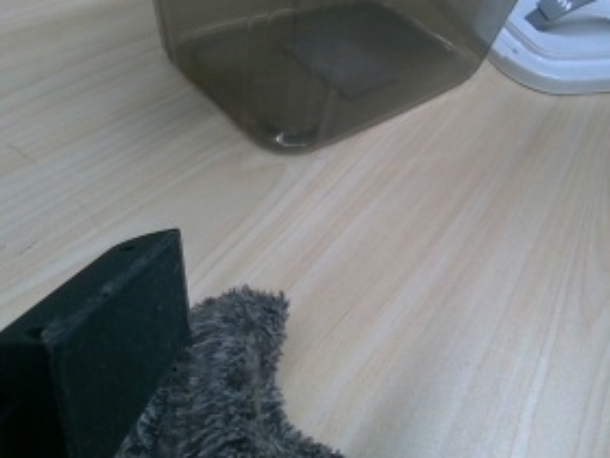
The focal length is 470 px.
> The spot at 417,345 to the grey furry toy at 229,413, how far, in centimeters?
9.1 centimeters.
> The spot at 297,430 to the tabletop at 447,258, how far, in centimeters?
10.6 centimeters.
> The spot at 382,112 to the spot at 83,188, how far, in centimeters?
16.0 centimeters.
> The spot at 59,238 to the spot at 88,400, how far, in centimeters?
15.5 centimeters.
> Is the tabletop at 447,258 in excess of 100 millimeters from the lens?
Yes.
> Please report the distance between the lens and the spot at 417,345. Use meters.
0.190 meters.
